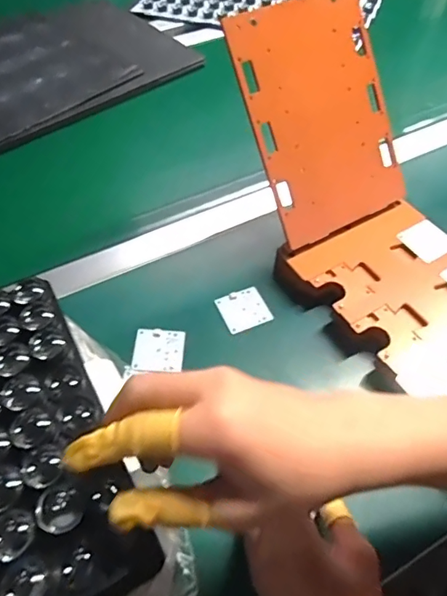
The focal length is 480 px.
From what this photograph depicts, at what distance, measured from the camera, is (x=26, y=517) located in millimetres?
258

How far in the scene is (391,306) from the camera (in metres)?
0.470

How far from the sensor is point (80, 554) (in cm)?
25.5

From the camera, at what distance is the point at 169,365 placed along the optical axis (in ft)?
1.530

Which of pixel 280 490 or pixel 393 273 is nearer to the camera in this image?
pixel 280 490

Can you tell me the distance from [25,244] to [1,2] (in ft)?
2.708

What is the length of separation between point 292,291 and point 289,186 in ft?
0.358

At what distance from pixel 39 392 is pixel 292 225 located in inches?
11.68

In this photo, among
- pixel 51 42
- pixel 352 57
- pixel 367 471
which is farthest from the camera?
pixel 51 42

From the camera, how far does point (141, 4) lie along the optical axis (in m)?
0.896

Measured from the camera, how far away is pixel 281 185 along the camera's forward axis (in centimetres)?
47.5

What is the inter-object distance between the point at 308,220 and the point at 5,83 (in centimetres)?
55.4

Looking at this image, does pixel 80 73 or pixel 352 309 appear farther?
pixel 80 73

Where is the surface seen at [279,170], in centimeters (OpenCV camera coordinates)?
(5.6, -12.9, 46.9)

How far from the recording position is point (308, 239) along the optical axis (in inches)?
19.64

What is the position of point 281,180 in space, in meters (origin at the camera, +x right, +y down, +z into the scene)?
(0.057, -0.120, 0.473)

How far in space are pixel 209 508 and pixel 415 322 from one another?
0.297 metres

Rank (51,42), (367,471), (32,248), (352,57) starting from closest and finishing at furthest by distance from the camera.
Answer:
(367,471) < (352,57) < (32,248) < (51,42)

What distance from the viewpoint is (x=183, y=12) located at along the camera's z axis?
34.24 inches

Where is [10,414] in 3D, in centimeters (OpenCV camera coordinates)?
(-12.4, 6.6, 28.3)

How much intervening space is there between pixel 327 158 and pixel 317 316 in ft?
0.533

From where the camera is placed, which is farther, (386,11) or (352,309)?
(386,11)

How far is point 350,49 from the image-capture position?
1.502 feet
